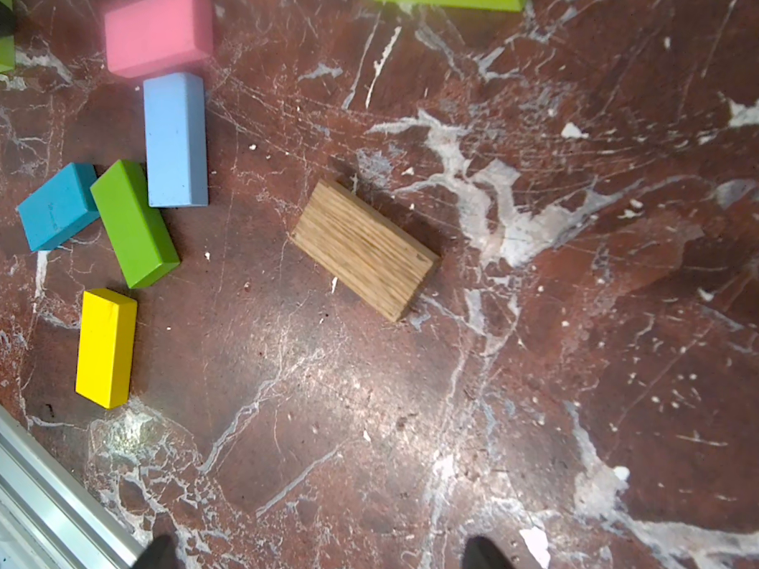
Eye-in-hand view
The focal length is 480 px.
Q: the light blue block near x=173, y=140, width
Give it in mm. Reply in plain English.
A: 32 mm wide.
Q: I want to know how far the light blue block near x=173, y=140 is from the yellow block near x=107, y=348. Give it in mm. Reply in plain English.
A: About 118 mm.
Q: Teleop here, how wide is the brown wooden block near x=364, y=247 so I can set the jaws in mm? Reply in plain English.
A: About 32 mm, judging by the image.
Q: Tell me if the yellow block near x=107, y=348 is wider than 20 mm. Write 1 for yes and 0 for no.
A: 1
Q: how far between the brown wooden block near x=364, y=247 and the dark green block near x=133, y=224
Give it in mm. Reply in plain English.
A: Best guess: 134 mm.
Q: I need the actual distance from the teal block near x=57, y=208 to the pink block near x=157, y=31, not the on-screen one. Give it in mm. Reply in plain English.
A: My estimate is 118 mm.
Q: how long the dark green block near x=133, y=224 in real life
Give it in mm. Reply in plain English.
A: Best guess, 64 mm.
